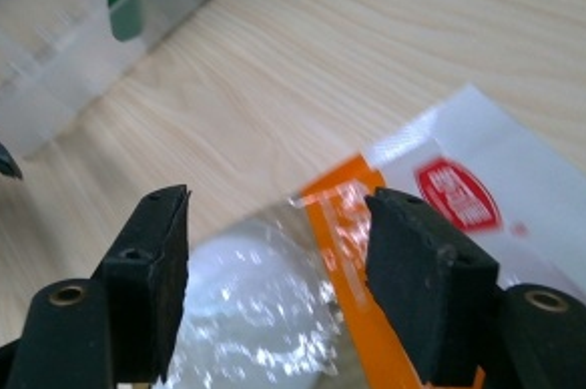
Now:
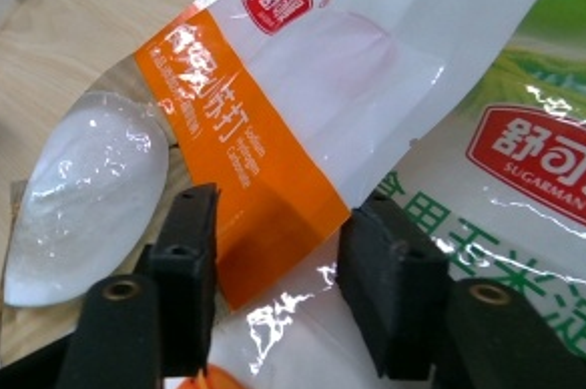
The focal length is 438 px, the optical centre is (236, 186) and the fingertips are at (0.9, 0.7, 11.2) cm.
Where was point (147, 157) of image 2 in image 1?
[308, 309]
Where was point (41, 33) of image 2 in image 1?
[169, 96]
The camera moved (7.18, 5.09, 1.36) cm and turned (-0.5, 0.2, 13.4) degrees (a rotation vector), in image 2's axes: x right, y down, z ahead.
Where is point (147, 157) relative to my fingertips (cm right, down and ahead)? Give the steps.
Same point in image 1: (308, 309)
Lens distortion: small
Corrected for the turn = (308, 309) rotated by (0.5, -0.2, -13.4) degrees = (332, 285)
Parallax in x = 332 - 147 = 185 px
Pixels from centre = 332 - 236 = 96 px
Depth = (focal length · move right - pixels from centre · move ahead) / parallax = (438 · 7.18 - 96 · 1.36) / 185 = (3144.84 - 130.56) / 185 = 3014.28 / 185 = 16.3 cm
Right of the camera = (x - centre x) · depth / focal length = (147 - 236) · 16.3 / 438 = -3.3 cm
Down from the camera = (y - centre y) · depth / focal length = (157 - 186) · 16.3 / 438 = -1.1 cm
Offset = (right, down, depth) - fingertips = (-3.3, -1.1, 16.3) - (0.9, 0.7, 11.2) = (-4.2, -1.8, 5.1) cm
If I closed now, would that point be between the fingertips? no
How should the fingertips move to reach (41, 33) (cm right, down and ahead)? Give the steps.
Same point in image 1: (169, 96)
Lens distortion: small
Corrected for the turn = (169, 96) rotated by (0.5, -0.2, -13.4) degrees = (148, 110)
Parallax in x = 148 - 41 = 107 px
Pixels from centre = 148 - 236 = -88 px
Depth = (focal length · move right - pixels from centre · move ahead) / parallax = (438 · 7.18 - (-88) · 1.36) / 107 = (3144.84 - (-119.68)) / 107 = 3264.52 / 107 = 30.5 cm
Right of the camera ≈ -13.7 cm
Down from the camera ≈ -10.8 cm
Offset = (right, down, depth) - fingertips = (-13.7, -10.8, 30.5) - (0.9, 0.7, 11.2) = (-14.6, -11.5, 19.3) cm
If I closed now, would that point be between the fingertips? no
